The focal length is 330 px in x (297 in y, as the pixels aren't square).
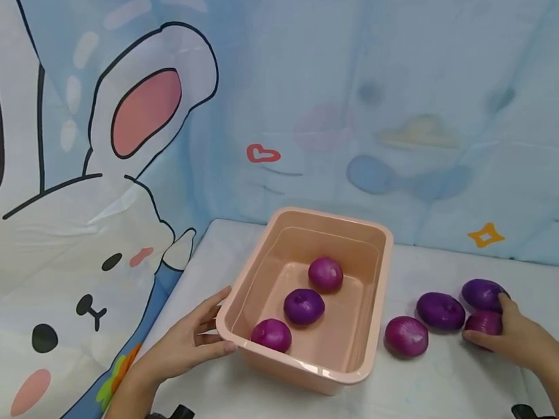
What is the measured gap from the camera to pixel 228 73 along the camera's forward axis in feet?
1.84

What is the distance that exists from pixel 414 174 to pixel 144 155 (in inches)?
19.38

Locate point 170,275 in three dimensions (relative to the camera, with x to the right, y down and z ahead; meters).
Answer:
(-0.247, 0.165, 0.736)

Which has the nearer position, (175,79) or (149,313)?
(175,79)

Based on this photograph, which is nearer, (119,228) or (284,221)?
(119,228)

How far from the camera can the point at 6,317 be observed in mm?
351

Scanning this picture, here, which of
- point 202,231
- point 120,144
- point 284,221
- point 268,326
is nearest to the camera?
point 120,144

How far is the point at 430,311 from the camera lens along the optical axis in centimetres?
65.5

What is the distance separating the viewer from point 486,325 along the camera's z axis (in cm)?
61.5

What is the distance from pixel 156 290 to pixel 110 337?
0.16 metres

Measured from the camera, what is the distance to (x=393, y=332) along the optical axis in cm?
62.4

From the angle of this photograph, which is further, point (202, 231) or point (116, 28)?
point (202, 231)

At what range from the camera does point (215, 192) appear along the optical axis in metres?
0.81

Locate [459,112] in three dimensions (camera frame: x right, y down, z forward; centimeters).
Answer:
(27.5, -16.6, 53.7)

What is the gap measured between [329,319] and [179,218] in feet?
1.27

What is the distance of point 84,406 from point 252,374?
0.27 m

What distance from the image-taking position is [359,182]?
704 millimetres

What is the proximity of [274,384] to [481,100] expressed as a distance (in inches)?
23.83

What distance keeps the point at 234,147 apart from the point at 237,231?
0.30m

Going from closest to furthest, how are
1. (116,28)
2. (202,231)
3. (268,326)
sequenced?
(116,28) → (268,326) → (202,231)

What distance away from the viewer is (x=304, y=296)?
65.1 cm

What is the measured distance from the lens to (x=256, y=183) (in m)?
0.76

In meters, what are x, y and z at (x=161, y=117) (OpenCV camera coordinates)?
(-0.200, -0.173, 0.543)
